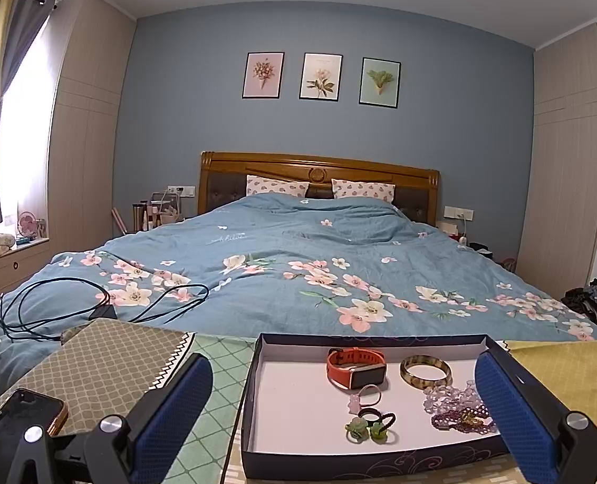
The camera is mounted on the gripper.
What distance is the surface at <549, 404> from the camera at? Tell me briefly.

Approximately 55 mm.

How far does the surface at <549, 404> sit from the pink stone @ <363, 396>? Answer in a sentence.

It comes to 270 mm.

So how far away from us is the pink stone @ <363, 396> in this picture? Tell me briefly.

About 299 mm.

What's the distance from my viewpoint to the dark blue shallow box @ <367, 462>? Answer in a sentence.

Its depth is about 188 mm.

Say the depth of the surface at <279, 146>. Tell me briefly.

Roughly 2409 mm from the viewpoint.

depth of the surface at <326, 368>
Tell me briefly.

Approximately 336 mm.

Which is nearer to us in this shot, the surface at <155, 407> or the surface at <250, 72>? Answer in a sentence.

The surface at <155, 407> sits closer.

